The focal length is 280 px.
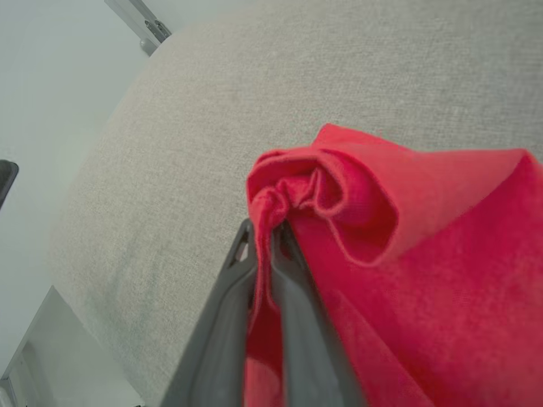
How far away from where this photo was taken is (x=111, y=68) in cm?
90.0

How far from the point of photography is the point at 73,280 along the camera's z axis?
1.012 feet

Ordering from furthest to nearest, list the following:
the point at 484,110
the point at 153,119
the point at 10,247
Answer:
the point at 10,247
the point at 153,119
the point at 484,110

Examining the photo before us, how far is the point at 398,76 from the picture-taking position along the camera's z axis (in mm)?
211

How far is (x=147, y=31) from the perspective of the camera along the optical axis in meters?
0.951

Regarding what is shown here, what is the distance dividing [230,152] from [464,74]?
0.183 meters

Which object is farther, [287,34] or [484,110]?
[287,34]

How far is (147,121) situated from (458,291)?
375mm

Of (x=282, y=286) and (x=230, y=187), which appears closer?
(x=282, y=286)

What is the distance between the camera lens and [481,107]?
0.572ft

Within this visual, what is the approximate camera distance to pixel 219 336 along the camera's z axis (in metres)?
0.062

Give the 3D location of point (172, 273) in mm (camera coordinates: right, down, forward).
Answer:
(-86, 60, 235)

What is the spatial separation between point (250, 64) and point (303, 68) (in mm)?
75

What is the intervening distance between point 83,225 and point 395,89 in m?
0.367

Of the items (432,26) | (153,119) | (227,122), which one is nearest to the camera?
(432,26)

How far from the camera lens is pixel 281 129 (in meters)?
0.239

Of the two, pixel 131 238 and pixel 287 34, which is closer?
pixel 131 238

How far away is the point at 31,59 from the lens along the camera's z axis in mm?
736

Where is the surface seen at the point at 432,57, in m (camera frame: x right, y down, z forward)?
(0.117, -0.106, 0.206)

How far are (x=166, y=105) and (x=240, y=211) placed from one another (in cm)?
22.4

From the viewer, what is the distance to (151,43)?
0.962 meters

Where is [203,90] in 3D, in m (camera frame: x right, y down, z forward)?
(-0.081, -0.135, 0.326)

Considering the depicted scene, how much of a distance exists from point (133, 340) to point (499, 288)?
0.260 meters
